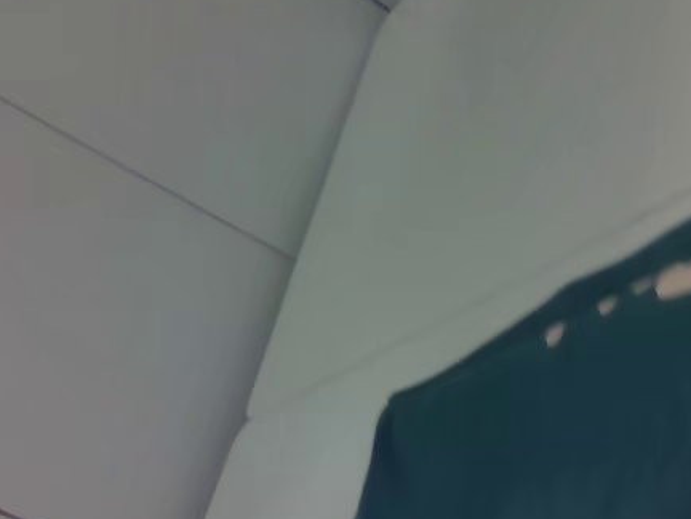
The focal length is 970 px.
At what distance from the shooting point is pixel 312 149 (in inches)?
46.31

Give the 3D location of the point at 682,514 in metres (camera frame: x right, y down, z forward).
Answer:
(0.137, 0.104, 0.399)

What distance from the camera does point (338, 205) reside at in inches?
42.16

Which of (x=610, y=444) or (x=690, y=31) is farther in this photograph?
(x=690, y=31)

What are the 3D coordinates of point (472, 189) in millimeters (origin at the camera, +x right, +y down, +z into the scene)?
(99, -54, 760)

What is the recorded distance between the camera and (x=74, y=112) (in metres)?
1.027

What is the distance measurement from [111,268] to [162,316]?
0.242 ft

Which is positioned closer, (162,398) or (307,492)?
(307,492)

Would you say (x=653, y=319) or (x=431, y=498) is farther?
(x=431, y=498)

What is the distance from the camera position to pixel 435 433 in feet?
1.989

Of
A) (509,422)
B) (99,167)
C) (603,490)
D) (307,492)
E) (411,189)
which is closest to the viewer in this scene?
(603,490)

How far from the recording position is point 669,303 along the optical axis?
473 mm

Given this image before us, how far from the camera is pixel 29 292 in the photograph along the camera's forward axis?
0.962m

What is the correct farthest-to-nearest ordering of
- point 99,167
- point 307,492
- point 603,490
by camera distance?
point 99,167 > point 307,492 > point 603,490

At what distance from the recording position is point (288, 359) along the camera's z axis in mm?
962

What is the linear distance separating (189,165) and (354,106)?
9.66 inches

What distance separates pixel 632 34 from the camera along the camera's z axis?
2.135 feet

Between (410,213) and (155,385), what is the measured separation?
1.117ft

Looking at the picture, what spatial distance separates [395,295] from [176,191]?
0.379 metres

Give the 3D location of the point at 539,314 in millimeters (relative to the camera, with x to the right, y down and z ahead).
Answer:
(114, 33, 573)

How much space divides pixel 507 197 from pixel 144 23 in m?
0.564

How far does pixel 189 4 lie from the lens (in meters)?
1.122

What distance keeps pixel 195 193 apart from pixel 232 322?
0.151 metres
